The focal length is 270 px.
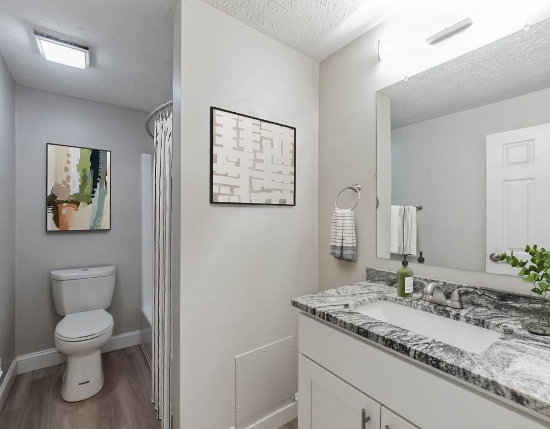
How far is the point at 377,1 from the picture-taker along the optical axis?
1.37 m

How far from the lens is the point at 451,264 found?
4.15 ft

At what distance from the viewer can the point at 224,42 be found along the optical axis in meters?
1.48

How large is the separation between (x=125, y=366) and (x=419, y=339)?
2.56 m

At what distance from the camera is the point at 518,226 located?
42.1 inches

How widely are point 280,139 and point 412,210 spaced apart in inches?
34.4

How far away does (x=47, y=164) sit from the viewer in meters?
2.36

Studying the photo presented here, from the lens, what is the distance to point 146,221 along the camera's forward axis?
2.81 metres

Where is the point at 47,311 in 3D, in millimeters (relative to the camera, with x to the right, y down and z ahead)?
(-2021, 862, 2396)

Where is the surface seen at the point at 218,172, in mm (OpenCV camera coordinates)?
(-304, -227, 1453)

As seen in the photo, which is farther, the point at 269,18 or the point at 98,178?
the point at 98,178

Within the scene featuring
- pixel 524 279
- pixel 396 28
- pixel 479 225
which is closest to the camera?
pixel 524 279

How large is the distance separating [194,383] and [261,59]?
6.09 feet

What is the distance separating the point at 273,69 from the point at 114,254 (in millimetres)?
2280

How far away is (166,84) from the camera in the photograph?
2260 millimetres

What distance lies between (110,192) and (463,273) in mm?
2882

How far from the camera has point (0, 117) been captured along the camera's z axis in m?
1.83

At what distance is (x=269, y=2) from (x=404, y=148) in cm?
103

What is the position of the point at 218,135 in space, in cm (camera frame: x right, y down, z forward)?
(-31, -43, 145)

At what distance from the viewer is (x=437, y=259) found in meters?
1.31

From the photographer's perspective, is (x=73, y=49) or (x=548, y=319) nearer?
(x=548, y=319)

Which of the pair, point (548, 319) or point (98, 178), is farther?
point (98, 178)

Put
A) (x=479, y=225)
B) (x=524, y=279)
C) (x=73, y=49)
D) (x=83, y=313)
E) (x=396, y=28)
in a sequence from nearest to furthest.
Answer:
(x=524, y=279), (x=479, y=225), (x=396, y=28), (x=73, y=49), (x=83, y=313)
